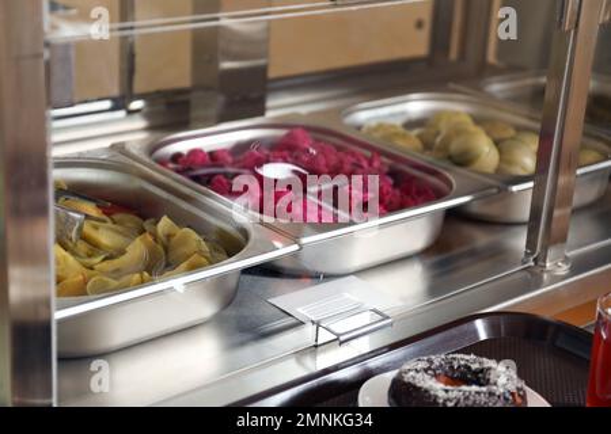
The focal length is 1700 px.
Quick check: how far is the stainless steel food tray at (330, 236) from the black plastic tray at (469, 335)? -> Approx. 15.4 cm.
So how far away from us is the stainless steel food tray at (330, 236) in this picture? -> Approx. 150.6 cm.
